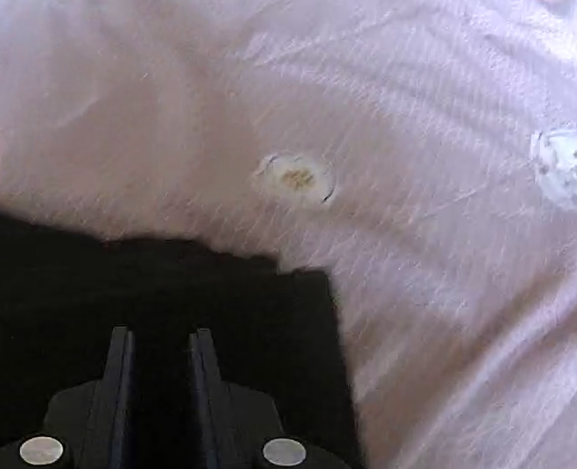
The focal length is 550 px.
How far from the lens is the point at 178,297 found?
151 millimetres

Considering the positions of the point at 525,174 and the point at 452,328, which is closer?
the point at 452,328

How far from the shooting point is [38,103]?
22.6 centimetres

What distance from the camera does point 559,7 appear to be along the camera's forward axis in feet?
1.236

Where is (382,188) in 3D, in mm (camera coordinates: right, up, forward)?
(38, 18, 218)

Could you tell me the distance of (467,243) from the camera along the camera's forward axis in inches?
8.00

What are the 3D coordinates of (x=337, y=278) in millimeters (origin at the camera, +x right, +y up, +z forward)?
(17, -15, 187)

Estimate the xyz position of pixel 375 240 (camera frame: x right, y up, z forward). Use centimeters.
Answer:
(3.3, -0.2, 20.0)

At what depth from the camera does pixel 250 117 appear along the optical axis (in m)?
0.238

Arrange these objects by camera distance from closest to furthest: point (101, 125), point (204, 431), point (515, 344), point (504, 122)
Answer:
point (204, 431) → point (515, 344) → point (101, 125) → point (504, 122)

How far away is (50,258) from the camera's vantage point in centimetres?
16.0

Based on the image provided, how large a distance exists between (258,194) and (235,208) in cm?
1.2

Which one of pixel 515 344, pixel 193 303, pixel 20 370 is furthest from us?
pixel 515 344

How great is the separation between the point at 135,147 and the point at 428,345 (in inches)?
5.47

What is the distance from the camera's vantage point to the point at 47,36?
0.263 metres

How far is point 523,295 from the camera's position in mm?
189

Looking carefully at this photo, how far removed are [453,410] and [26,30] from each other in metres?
0.281

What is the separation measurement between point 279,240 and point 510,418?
0.102 m

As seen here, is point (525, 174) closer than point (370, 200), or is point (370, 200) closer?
point (370, 200)

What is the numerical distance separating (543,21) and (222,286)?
0.336 meters

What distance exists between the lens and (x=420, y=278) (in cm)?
19.0

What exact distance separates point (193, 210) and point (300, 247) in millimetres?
42

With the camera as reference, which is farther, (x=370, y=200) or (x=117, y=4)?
(x=117, y=4)
